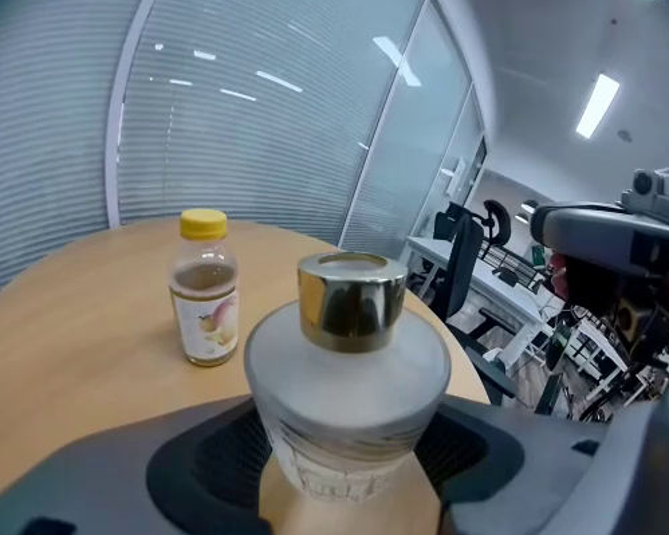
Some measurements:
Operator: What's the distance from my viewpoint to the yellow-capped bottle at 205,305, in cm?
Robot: 16.7 cm
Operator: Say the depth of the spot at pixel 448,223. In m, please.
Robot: 2.004 m
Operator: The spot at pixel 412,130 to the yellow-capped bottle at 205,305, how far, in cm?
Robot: 159.1 cm
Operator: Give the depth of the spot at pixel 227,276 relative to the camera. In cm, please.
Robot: 18.4 cm
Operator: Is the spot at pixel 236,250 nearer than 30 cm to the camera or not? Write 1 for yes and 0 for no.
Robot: 0
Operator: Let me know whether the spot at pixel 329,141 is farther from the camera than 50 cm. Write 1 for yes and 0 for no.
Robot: 1
